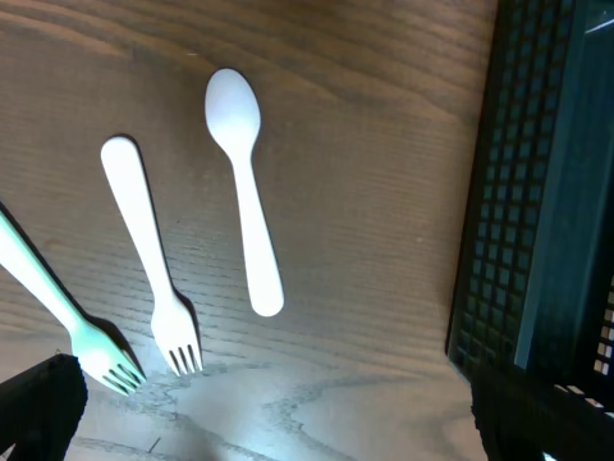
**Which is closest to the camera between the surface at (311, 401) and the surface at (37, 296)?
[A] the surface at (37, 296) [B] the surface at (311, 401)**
A

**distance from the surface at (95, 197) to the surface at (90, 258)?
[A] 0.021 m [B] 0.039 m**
B

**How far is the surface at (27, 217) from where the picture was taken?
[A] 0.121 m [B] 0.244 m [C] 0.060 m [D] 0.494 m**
B

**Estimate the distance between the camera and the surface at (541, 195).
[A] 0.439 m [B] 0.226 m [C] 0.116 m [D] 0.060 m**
B

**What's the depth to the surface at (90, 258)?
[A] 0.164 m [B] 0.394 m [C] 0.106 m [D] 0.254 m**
D

